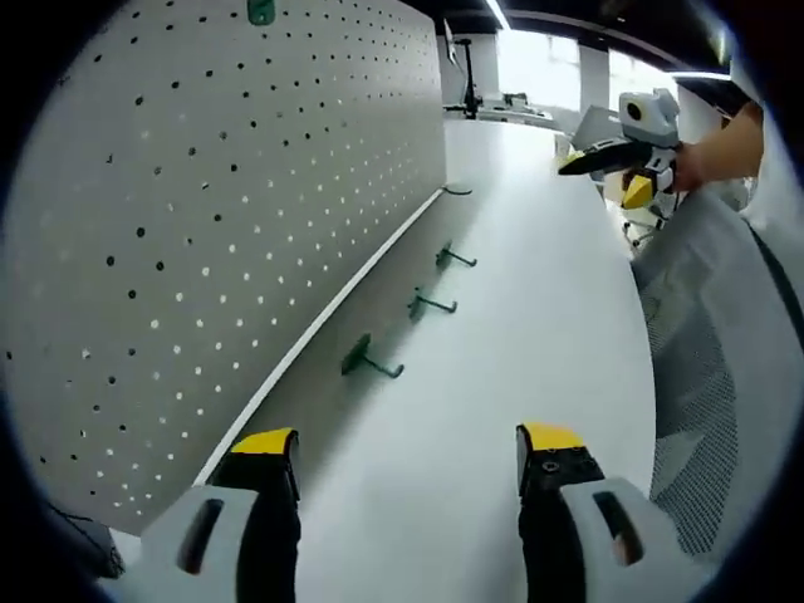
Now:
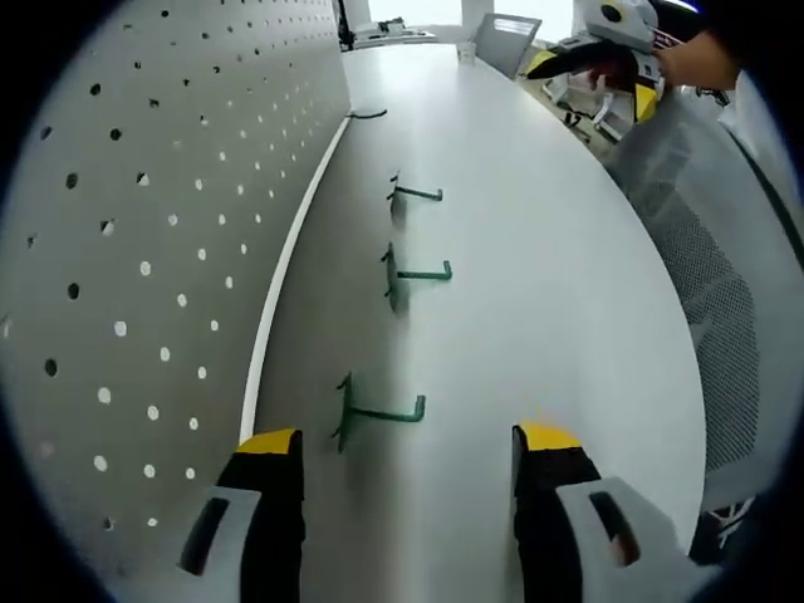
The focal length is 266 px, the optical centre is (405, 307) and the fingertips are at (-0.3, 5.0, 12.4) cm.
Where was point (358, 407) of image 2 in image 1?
[366, 356]
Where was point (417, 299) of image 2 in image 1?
[427, 316]
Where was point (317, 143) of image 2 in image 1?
[405, 206]
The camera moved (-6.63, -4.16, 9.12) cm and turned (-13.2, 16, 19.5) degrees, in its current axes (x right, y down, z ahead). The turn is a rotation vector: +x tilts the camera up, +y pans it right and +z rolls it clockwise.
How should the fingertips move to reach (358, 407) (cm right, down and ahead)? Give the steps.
Match in image 1: (366, 356)
Lens distortion: small
Without the rotation = (366, 356) rotated by (13.2, -16, -19.5) degrees = (297, 320)
Disparity in y = 320 - 407 = -87 px
Pixels from centre = 320 - 307 = 13 px
Depth = (focal length · move down - pixels from centre · move ahead) / disparity = (266 · (-4.16) - 13 · 9.12) / (-87) = (-1106.56 - 118.56) / (-87) = -1225.12 / (-87) = 14.1 cm
Right of the camera ≈ -2.7 cm
Down from the camera ≈ 5.6 cm
From the fingertips = (right, down, depth) - fingertips = (-2.7, 5.6, 14.1) - (-0.3, 5.0, 12.4) = (-2.4, 0.6, 1.7) cm
If I closed now, would that point be between the fingertips? no
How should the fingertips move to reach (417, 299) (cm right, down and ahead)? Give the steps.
Match in image 1: (427, 316)
Lens distortion: small
Without the rotation = (427, 316) rotated by (13.2, -16, -19.5) degrees = (344, 259)
Disparity in x = 344 - 417 = -73 px
Pixels from centre = 344 - 405 = -61 px
Depth = (focal length · move right - pixels from centre · move ahead) / disparity = (266 · (-6.63) - (-61) · 9.12) / (-73) = (-1763.58 - (-556.32)) / (-73) = -1207.26 / (-73) = 16.5 cm
Right of the camera = (x - centre x) · depth / focal length = (417 - 405) · 16.5 / 266 = 0.7 cm
Down from the camera = (y - centre y) · depth / focal length = (299 - 307) · 16.5 / 266 = -0.5 cm
From the fingertips = (right, down, depth) - fingertips = (0.7, -0.5, 16.5) - (-0.3, 5.0, 12.4) = (1.0, -5.5, 4.1) cm
If I closed now, would that point be between the fingertips? no
